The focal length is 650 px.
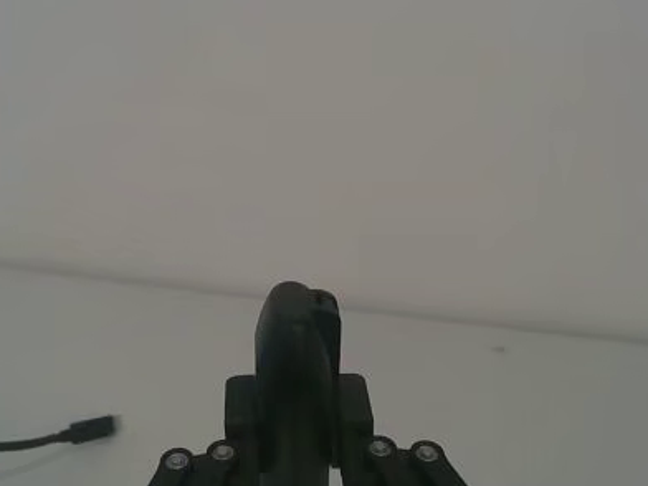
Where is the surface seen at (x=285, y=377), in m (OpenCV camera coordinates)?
(-0.009, 0.031, 0.150)

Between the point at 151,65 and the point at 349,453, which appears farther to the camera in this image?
the point at 151,65

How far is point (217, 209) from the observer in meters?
0.56

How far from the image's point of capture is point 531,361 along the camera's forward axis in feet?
1.69

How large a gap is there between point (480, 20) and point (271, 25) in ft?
0.48

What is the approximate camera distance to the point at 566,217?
52.9cm

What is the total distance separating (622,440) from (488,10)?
0.998 ft

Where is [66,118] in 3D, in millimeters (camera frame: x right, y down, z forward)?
(-216, -105, 532)

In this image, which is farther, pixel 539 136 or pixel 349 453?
pixel 539 136

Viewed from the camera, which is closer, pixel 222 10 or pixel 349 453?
pixel 349 453

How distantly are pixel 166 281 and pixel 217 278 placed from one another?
0.164 feet

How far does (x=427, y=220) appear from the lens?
541 mm

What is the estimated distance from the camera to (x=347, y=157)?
0.52m

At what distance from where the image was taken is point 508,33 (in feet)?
1.55

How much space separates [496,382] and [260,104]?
27.6 cm

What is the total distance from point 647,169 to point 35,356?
47.5 centimetres

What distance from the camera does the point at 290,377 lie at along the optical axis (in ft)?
0.49

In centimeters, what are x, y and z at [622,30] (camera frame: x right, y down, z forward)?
(20.2, -14.5, 46.6)

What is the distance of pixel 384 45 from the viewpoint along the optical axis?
1.581 feet

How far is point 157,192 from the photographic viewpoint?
0.56 meters

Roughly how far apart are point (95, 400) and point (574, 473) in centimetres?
31.3
